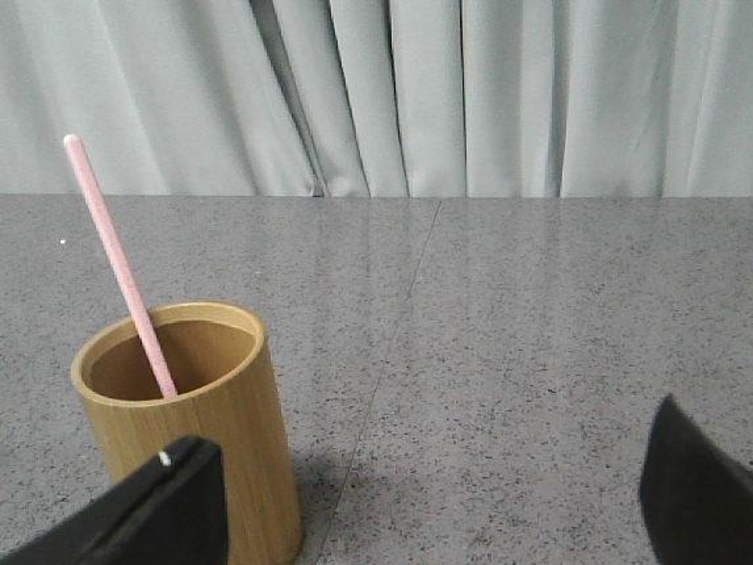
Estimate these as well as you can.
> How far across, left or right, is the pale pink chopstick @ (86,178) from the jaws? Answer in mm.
158 mm left
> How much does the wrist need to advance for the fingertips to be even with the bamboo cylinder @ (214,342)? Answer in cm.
19.9 cm
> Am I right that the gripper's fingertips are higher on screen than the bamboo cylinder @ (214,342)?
No
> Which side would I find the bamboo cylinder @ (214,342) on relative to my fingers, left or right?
Left
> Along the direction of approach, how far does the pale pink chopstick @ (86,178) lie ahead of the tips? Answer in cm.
20.4 cm
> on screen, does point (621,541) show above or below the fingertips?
Below
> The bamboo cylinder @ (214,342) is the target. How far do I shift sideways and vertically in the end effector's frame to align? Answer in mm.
106 mm left and 63 mm down
